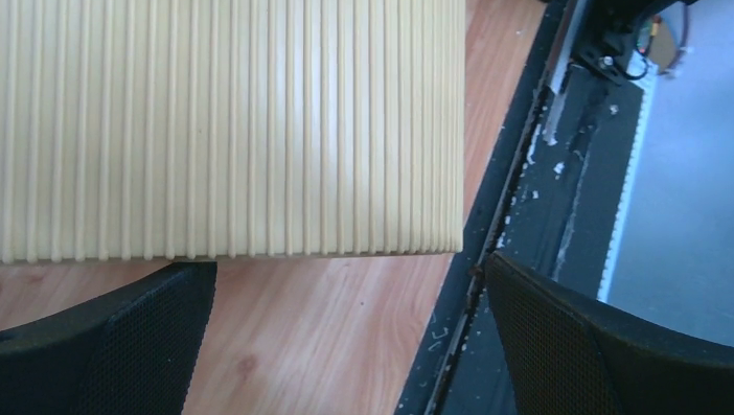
<question>Find the distance between the surface at (115, 157) and the camera.</question>
<answer>roughly 4.3 inches</answer>
<question>The surface at (549, 249) is further than the surface at (331, 391) by how much?</question>
<answer>roughly 3.9 inches</answer>
<question>Can you tell how far the surface at (125, 8) is from the camera?</question>
<answer>roughly 4.4 inches</answer>
